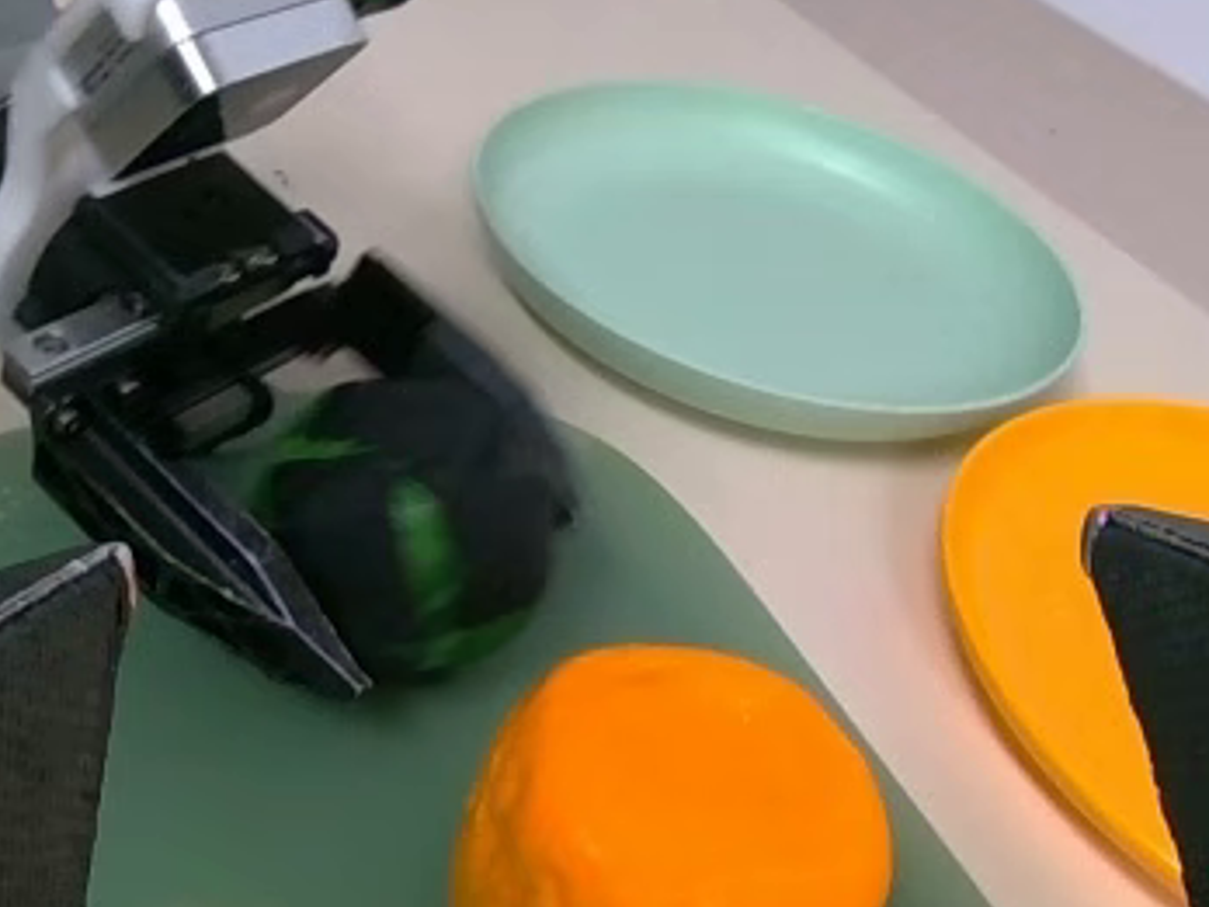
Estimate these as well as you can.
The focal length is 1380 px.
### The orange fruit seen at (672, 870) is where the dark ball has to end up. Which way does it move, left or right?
right

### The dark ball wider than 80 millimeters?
no

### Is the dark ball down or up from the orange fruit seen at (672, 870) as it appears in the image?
up

